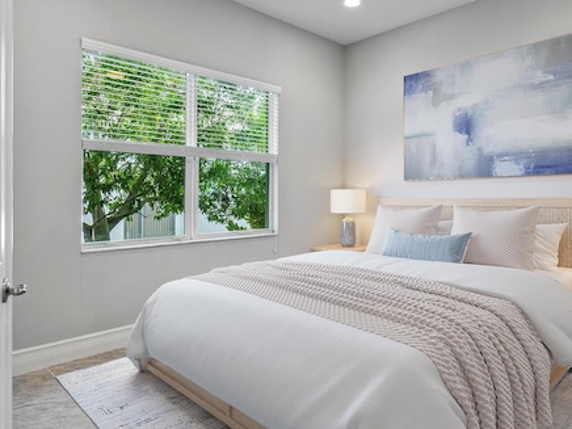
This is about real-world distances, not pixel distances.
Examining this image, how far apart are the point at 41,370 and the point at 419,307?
246cm

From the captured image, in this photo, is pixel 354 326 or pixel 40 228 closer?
pixel 354 326

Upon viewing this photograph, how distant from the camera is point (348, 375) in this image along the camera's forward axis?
4.89 feet

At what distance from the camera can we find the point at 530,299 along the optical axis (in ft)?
6.72

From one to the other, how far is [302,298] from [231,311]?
35cm

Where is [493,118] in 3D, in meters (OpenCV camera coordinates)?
(1.77, -0.82, 3.43)

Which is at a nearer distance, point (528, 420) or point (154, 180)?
point (528, 420)

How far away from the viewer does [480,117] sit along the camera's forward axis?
11.6 ft

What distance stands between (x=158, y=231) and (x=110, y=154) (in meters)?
0.69

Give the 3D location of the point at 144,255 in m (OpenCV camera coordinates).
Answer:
(-1.07, 0.31, 3.42)

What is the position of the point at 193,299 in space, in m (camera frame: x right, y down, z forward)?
(-0.49, 0.46, 2.35)

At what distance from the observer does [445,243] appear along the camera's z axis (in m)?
2.94

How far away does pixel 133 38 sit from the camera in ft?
10.7

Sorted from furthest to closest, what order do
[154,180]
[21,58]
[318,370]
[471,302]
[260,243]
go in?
1. [260,243]
2. [154,180]
3. [21,58]
4. [471,302]
5. [318,370]

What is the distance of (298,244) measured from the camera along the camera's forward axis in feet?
14.5

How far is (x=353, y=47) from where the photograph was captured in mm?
4700

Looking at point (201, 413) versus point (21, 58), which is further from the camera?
point (21, 58)

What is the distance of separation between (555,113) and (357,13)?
1.99 m

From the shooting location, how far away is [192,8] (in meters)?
3.57

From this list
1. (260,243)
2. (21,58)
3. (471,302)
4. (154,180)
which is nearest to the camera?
(471,302)

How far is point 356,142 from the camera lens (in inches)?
186

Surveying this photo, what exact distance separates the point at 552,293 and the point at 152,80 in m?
3.14

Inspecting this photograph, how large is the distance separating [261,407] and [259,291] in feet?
2.14
